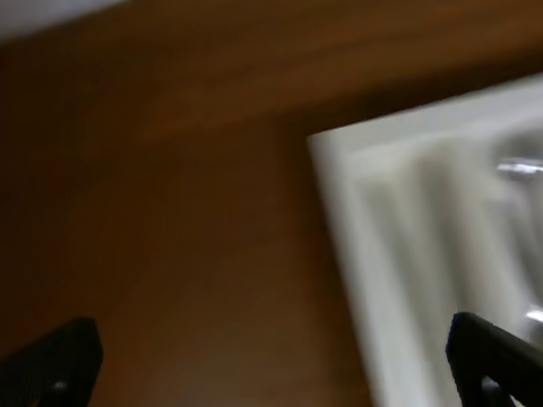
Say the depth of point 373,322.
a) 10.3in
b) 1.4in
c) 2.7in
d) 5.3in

a)

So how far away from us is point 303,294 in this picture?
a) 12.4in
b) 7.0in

a)

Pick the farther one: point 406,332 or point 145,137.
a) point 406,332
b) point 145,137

b)

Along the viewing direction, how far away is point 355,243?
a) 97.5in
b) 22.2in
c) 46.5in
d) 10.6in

d)

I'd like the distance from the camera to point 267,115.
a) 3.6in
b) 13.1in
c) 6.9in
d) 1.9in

b)

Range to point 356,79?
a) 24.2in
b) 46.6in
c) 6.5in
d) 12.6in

d)

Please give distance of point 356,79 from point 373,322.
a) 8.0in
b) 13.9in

a)

